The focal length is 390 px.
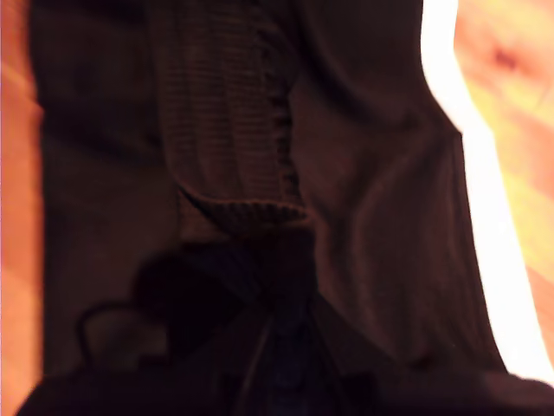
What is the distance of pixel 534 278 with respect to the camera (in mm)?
248

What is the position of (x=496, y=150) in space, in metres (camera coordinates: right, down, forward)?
(0.149, -0.040, 0.275)

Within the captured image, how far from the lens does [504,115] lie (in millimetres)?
285

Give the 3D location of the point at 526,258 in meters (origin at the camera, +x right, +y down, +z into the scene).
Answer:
(0.155, 0.032, 0.252)

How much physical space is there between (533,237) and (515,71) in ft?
0.423

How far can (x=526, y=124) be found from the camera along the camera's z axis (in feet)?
0.930

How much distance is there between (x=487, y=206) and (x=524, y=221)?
26mm

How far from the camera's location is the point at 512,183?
10.55 inches

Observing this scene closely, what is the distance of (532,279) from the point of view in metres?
0.247

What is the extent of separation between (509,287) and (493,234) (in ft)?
0.110

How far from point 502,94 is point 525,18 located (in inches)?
3.09

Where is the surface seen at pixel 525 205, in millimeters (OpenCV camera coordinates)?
(162, -1, 264)

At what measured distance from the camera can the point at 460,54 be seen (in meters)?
0.302

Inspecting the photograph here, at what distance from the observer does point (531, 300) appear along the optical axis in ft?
0.797

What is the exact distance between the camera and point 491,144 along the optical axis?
276 millimetres

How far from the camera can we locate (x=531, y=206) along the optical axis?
0.263 meters
